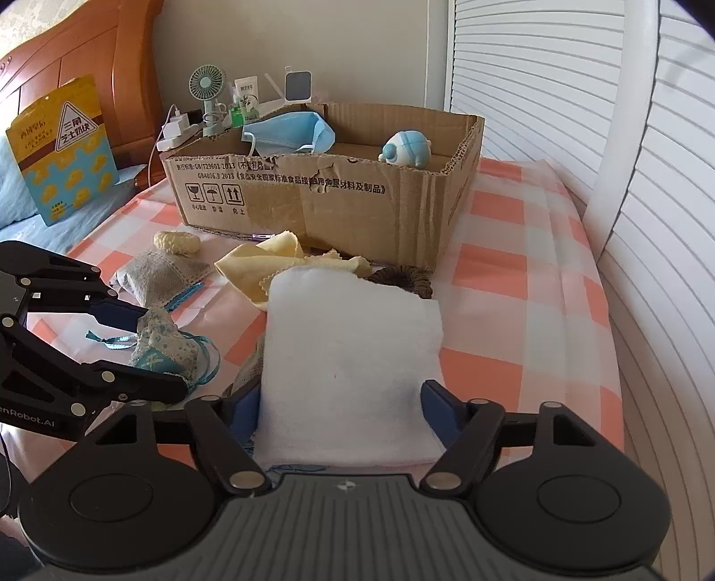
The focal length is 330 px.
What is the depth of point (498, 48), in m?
0.48
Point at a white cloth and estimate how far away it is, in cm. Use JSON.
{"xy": [351, 351], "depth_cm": 14.0}
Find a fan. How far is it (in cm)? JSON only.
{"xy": [207, 81], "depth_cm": 67.3}
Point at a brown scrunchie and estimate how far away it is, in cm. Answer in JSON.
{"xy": [410, 279], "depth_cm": 21.8}
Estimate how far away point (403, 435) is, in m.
0.12
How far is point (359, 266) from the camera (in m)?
0.21
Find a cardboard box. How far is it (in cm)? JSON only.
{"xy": [356, 204], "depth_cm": 21.2}
